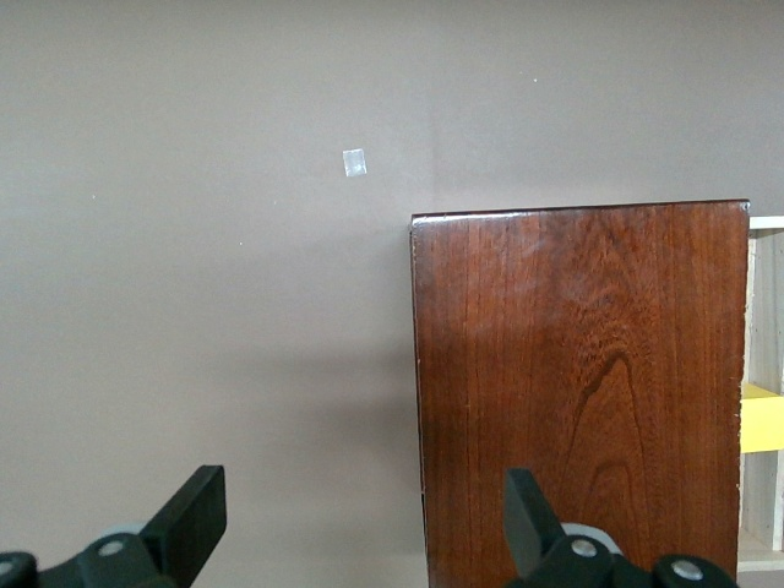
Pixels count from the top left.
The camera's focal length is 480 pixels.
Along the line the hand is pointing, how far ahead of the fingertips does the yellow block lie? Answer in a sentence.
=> Depth-wise, along the approach, the yellow block lies in front of the fingers by 24.6 centimetres.
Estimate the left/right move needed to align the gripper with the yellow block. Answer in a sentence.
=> The side-to-side move that centers the gripper on the yellow block is 33.1 centimetres to the right.
